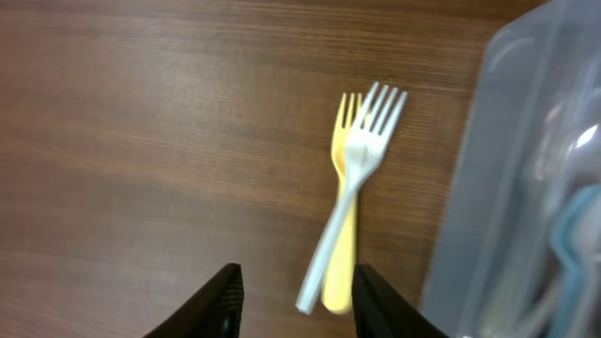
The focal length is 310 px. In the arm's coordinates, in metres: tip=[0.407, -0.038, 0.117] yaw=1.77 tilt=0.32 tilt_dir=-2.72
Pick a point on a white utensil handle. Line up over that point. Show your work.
White utensil handle: at (314, 277)
Going straight down, the gripper lands at: (312, 191)
Gap right in the picture ≈ 0.002 m
Gap up in the picture ≈ -0.067 m
Picture right, in the arm's axes = (cos(yaw), sin(yaw)) = (cos(1.77), sin(1.77)) = (-0.198, 0.980)
Picture up, in the arm's axes = (-sin(yaw), cos(yaw)) = (-0.980, -0.198)
Move = gap right × picture right + gap up × picture up = 0.002 × (-0.198, 0.980) + (-0.067) × (-0.980, -0.198) = (0.065, 0.015) m
Goal = tip + move = (0.407, -0.038) + (0.065, 0.015) = (0.472, -0.023) m
Distance to move = √(0.065² + 0.015²) = 0.067 m
Lined up to begin with (within 0.02 m)? 0.067 ≥ 0.02, so no
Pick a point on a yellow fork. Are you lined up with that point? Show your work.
Yellow fork: at (336, 299)
Going straight down, the gripper lands at: (312, 191)
Gap right in the picture ≈ 0.019 m
Gap up in the picture ≈ -0.082 m
Picture right, in the arm's axes = (cos(yaw), sin(yaw)) = (cos(1.77), sin(1.77)) = (-0.198, 0.980)
Picture up, in the arm's axes = (-sin(yaw), cos(yaw)) = (-0.980, -0.198)
Move = gap right × picture right + gap up × picture up = 0.019 × (-0.198, 0.980) + (-0.082) × (-0.980, -0.198) = (0.077, 0.035) m
Goal = tip + move = (0.407, -0.038) + (0.077, 0.035) = (0.484, -0.003) m
Distance to move = √(0.077² + 0.035²) = 0.085 m
Lined up (within 0.02 m)? 0.085 ≥ 0.02, so no
